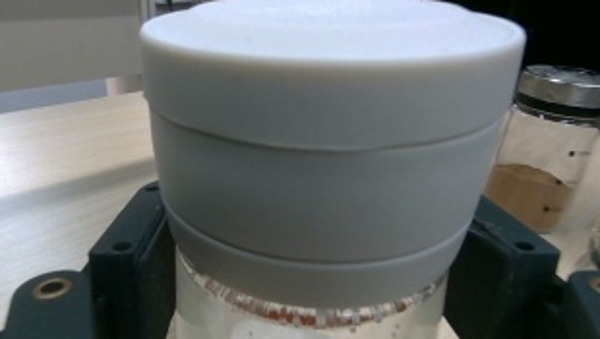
What's the range from the camera to point x=0, y=157 in meters? Number only.
0.346
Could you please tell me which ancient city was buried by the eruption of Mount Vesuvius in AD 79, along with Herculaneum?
The ancient Roman city of Pompeii was buried by that eruption.
Check which of the white-lidded jar at pixel x=331, y=136 and point x=531, y=214 is farther from the camera.
point x=531, y=214
Tell me the distance from the camera to point x=6, y=179. Measure in meters. Number only.
0.315
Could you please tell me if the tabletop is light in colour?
Yes, it is.
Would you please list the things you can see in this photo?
I can see a clear container with a pale grey lid, a glass jar with a silver lid and brown contents, a light wooden table, and the dark gripper jaws.
From the camera, how far is point x=120, y=2 in meters? Number only.
1.506
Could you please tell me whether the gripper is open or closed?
The gripper's dark jaws are spread apart, one on each side of the container in front of it.
